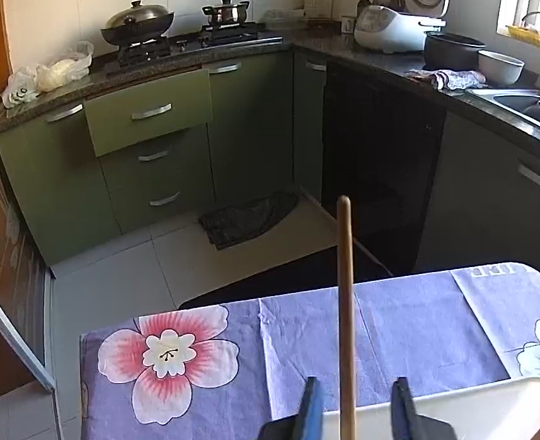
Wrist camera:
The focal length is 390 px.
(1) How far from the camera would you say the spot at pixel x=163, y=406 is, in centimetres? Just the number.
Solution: 34.3
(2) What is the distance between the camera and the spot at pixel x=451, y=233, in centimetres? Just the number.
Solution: 100.1
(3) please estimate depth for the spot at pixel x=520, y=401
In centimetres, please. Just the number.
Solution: 15.8
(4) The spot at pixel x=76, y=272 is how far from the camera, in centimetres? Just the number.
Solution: 168.0
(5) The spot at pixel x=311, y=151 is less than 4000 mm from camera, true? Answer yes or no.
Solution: yes
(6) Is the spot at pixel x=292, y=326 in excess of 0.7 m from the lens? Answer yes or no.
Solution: no
